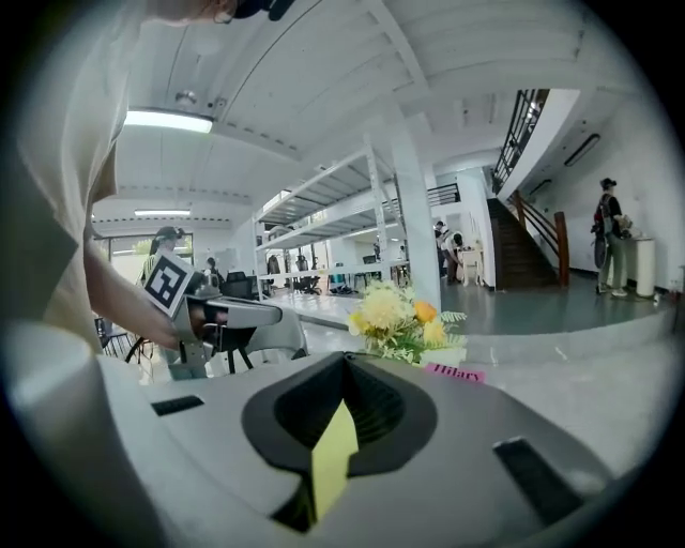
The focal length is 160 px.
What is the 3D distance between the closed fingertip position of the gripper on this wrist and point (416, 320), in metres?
0.155

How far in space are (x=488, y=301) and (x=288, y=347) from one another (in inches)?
108.58

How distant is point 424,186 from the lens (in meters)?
1.239

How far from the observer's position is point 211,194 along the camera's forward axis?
2.747m

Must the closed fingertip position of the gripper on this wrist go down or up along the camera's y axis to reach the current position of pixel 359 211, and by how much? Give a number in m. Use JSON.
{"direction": "up", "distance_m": 0.480}

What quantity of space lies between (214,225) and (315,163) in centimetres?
415.7

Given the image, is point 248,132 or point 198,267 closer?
point 248,132

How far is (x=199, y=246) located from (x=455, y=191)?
937.5cm

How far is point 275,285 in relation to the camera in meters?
5.959

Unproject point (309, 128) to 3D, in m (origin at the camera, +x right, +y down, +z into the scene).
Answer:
(-0.451, -1.915, 1.753)

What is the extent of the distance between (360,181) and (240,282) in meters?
2.435

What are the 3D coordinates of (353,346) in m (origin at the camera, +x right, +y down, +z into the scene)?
(0.117, 0.841, 1.687)

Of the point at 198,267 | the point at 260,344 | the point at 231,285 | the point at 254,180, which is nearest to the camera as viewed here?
the point at 260,344

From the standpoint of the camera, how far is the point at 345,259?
7.408 m

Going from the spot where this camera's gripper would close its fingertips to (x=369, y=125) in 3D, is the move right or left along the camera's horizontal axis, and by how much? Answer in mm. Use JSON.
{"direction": "right", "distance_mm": 323}

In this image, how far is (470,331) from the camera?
1.300m

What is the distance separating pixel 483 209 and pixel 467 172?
6.067 metres

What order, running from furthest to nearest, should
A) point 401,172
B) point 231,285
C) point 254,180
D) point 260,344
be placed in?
point 254,180 > point 231,285 > point 401,172 > point 260,344

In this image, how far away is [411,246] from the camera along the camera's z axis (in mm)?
1334

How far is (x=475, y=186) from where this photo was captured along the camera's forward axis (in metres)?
2.413

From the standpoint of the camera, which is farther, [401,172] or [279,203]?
[279,203]

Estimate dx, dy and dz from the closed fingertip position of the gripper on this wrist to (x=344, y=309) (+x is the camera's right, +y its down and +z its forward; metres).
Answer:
(0.016, 0.334, 1.444)

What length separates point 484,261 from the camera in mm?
2674

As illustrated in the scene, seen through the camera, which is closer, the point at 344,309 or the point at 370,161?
the point at 370,161

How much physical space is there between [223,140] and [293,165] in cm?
115.1

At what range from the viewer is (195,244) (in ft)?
12.437

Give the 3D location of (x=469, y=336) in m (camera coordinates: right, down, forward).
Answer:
(1.180, 0.622, 1.225)
